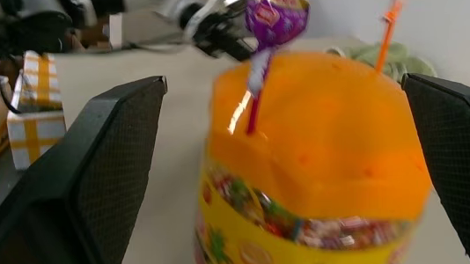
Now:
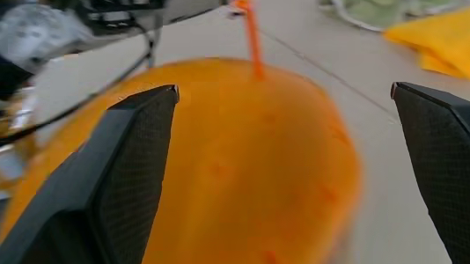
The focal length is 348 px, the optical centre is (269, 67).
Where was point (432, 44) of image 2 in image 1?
hidden
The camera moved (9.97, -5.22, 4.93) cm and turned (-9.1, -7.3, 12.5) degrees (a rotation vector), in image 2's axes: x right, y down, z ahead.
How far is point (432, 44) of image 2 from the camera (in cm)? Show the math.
Match in image 1: hidden, so can't triangulate
Depth ≈ 48.9 cm
